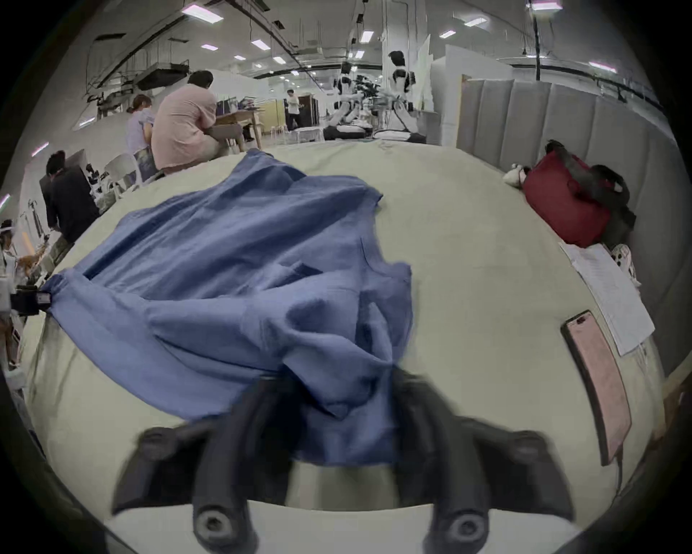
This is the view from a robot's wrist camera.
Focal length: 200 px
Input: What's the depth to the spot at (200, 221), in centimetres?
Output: approx. 23.4cm
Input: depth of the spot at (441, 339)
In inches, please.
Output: approx. 4.9in
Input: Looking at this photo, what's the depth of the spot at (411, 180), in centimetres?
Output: approx. 33.3cm
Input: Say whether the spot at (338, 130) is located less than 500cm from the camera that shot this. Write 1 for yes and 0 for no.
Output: 1
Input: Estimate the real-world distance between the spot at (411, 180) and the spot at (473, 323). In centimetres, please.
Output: approx. 29.2cm
